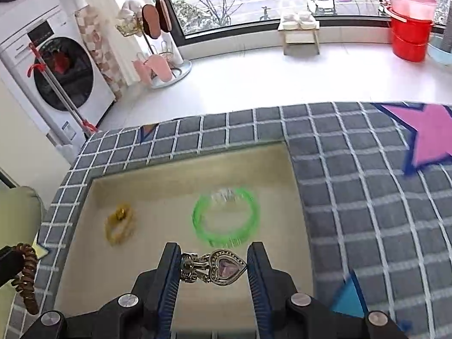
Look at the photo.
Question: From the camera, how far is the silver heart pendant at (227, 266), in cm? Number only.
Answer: 12.6

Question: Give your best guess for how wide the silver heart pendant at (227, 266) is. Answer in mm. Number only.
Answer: 18

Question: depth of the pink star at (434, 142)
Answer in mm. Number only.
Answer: 268

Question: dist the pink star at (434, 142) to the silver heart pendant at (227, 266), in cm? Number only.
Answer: 35.0

